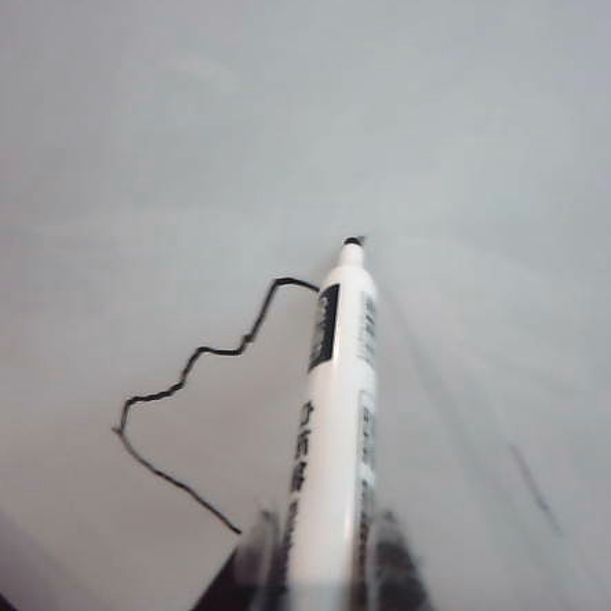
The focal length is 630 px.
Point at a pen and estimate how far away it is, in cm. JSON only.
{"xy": [334, 417], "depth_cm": 11.3}
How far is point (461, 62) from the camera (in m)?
0.163
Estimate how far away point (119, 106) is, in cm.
23.2
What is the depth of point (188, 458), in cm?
25.1
